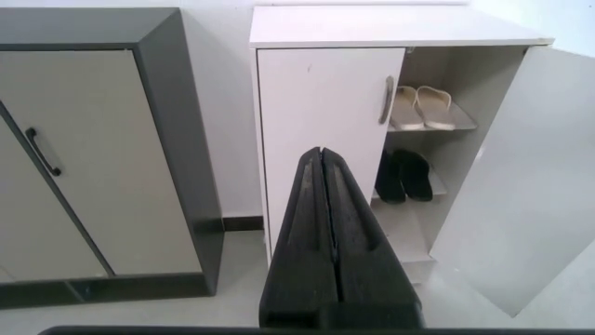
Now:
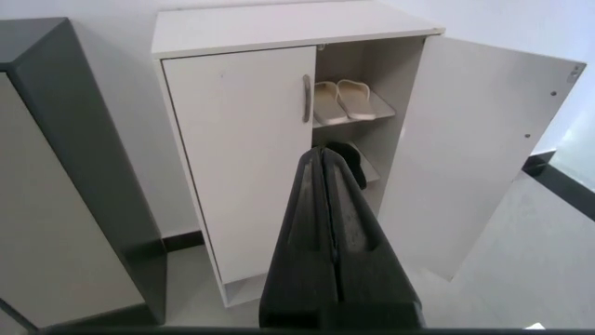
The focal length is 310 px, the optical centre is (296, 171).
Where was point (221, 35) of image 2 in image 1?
[313, 31]
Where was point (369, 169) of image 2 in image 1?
[437, 182]
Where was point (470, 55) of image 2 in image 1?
[581, 70]
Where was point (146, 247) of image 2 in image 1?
[209, 222]
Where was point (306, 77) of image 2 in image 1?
[390, 79]
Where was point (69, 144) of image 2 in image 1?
[166, 118]
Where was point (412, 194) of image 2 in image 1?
[482, 214]
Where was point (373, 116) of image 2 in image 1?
[452, 127]
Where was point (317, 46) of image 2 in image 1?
[406, 49]
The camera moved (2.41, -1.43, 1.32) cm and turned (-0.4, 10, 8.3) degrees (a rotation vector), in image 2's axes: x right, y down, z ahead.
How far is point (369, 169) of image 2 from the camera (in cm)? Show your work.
Same point in image 1: (437, 182)
Lens distortion: small
Corrected for the turn = (437, 182) rotated by (0.4, -10, -8.3) degrees = (376, 164)
Shift in x = 376 - 369 = 7 px, too small to triangulate
Depth ≈ 83.3 cm
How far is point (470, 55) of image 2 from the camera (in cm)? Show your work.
Same point in image 1: (581, 70)
Lens distortion: small
Corrected for the turn = (581, 70) rotated by (0.4, -10, -8.3) degrees = (480, 49)
Shift in x = 480 - 470 = 10 px
Pixels from centre = 480 - 296 = 184 px
Depth = (focal length · move right - pixels from centre · move ahead) / shift = (310 · 2.41 - 184 · 1.32) / 10 = (747.1 - 242.88) / 10 = 504.22 / 10 = 50.4 cm
